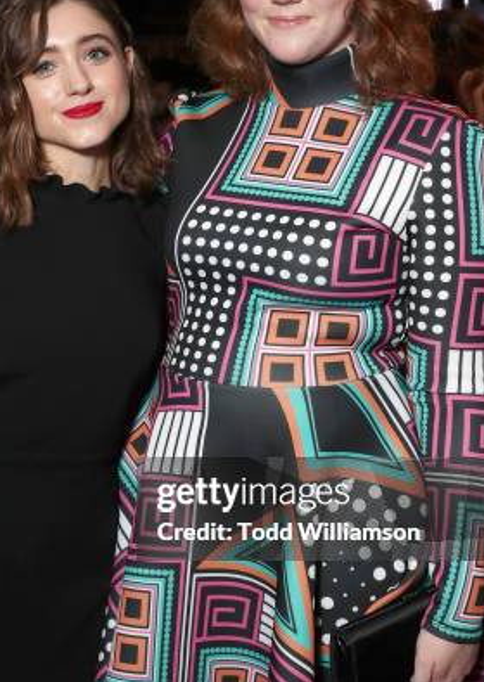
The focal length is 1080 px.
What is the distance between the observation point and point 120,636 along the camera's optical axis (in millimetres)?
1322

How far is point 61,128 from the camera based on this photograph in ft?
4.59

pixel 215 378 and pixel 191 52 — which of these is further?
pixel 191 52

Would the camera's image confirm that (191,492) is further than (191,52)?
No

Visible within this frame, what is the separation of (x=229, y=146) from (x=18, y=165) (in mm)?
271

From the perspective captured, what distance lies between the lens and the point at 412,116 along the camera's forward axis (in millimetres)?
1299

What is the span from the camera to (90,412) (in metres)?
1.36

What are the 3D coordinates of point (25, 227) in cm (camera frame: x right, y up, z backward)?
(-28, 15, -138)

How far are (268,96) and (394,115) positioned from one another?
0.19 m

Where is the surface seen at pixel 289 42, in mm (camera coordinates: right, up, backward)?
(57, 360, -1309)

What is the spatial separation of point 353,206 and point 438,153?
114 millimetres

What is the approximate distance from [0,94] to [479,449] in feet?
2.47

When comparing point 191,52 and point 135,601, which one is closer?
point 135,601

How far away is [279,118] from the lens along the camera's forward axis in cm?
137

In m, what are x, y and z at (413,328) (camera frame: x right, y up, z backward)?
(0.20, 0.02, -1.30)

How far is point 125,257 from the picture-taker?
1.41 m

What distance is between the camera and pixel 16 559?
1.37 metres

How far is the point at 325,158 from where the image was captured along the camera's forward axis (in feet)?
4.30

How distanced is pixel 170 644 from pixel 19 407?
0.34m

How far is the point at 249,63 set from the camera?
1451mm

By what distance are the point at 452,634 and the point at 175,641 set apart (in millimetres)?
328
